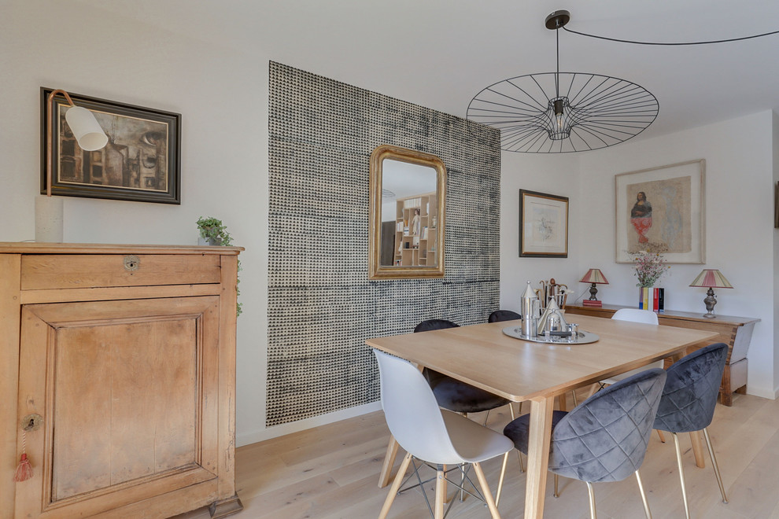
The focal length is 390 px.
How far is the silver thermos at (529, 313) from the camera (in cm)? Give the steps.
Edge pixels: (530, 282), (530, 338)
Physical size across the line of sight ≈ 30.1 cm
Size in pixels = 338 - 282 = 56 px
Distance = focal length · physical size / size in pixels = 390 · 30.1 / 56 = 209.6 cm
